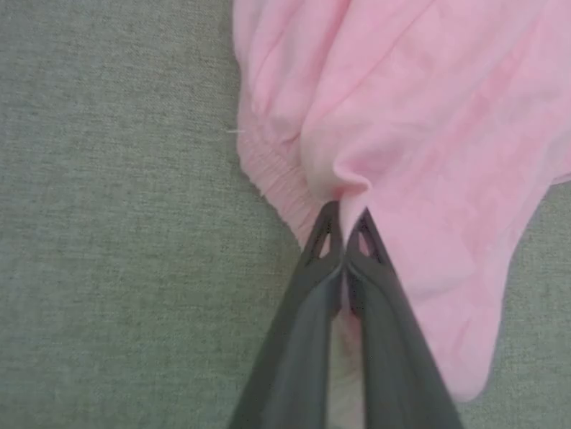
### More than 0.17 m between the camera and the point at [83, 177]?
No.

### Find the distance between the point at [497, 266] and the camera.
0.144 m.

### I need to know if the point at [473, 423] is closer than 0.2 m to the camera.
Yes.

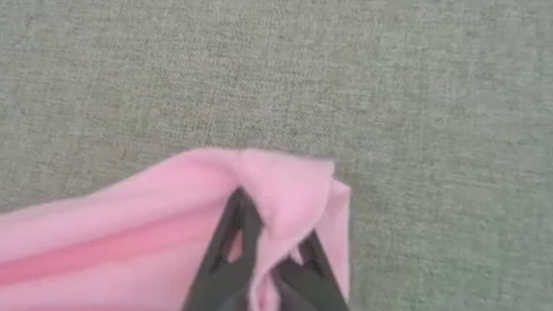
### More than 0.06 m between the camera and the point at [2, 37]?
Yes.

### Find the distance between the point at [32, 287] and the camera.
0.126 m.

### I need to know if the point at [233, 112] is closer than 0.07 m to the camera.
No.

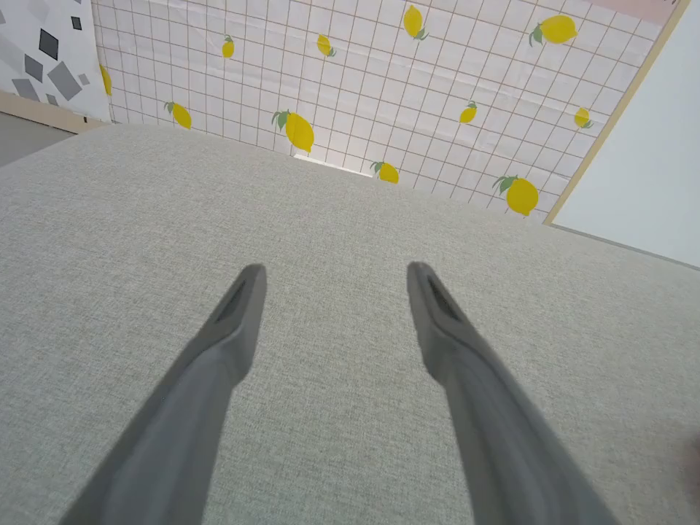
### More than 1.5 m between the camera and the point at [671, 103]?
No.

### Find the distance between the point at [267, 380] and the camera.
0.190 m.

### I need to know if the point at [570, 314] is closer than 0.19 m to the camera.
No.

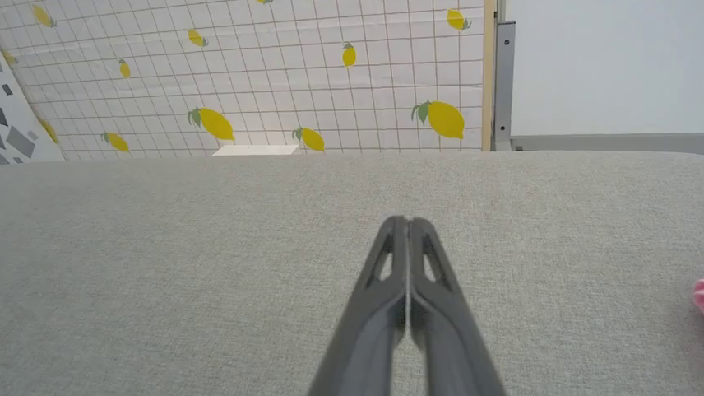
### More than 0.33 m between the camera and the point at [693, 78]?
Yes.

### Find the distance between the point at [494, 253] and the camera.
0.270 m.

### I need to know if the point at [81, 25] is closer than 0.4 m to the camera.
No.

